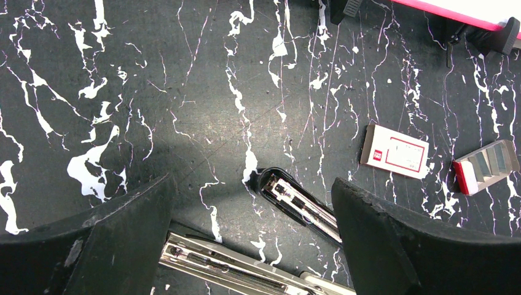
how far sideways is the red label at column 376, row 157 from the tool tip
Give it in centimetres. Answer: 11.8 cm to the right to line up with the red label at column 376, row 157.
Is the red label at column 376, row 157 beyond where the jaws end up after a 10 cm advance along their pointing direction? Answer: No
